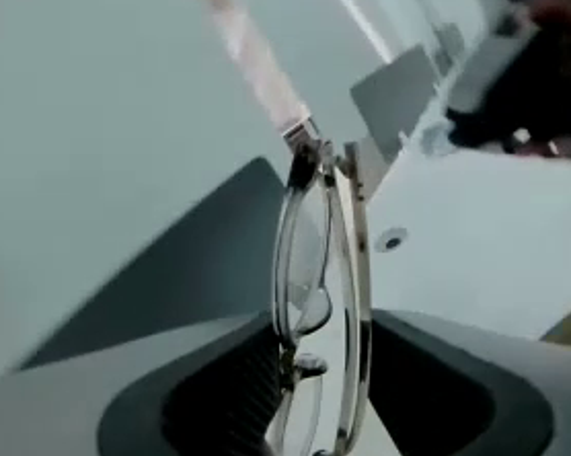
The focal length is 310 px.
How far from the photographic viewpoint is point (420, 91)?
1022mm

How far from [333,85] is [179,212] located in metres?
0.756

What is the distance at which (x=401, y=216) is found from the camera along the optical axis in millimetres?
588

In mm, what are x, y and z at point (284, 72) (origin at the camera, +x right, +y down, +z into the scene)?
(-12, -475, 878)

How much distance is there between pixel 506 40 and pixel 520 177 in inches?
16.58

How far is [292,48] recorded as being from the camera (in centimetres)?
92.3

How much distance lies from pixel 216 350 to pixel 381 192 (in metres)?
0.709

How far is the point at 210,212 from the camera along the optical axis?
0.430 metres

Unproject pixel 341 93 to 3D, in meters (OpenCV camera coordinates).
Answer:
(0.205, -0.500, 1.065)

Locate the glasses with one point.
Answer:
(307, 263)

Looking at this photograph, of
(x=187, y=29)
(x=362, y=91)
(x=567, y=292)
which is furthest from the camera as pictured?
(x=362, y=91)

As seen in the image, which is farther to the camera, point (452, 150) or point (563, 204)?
point (452, 150)

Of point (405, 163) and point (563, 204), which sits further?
point (405, 163)

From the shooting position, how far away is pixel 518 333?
26.3 cm

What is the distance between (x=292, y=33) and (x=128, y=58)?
617mm

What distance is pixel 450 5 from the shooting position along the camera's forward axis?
185.3 centimetres

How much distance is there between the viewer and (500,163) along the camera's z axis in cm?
51.0

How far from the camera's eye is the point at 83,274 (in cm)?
47.1
